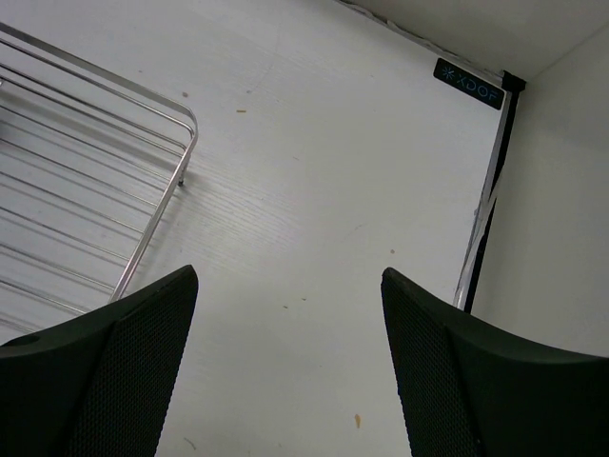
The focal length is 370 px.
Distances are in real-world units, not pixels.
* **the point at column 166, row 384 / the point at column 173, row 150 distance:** 34 centimeters
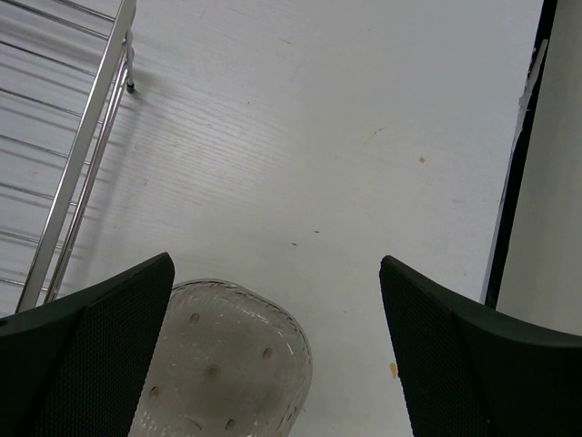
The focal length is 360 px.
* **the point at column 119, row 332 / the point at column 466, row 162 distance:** 34 centimeters
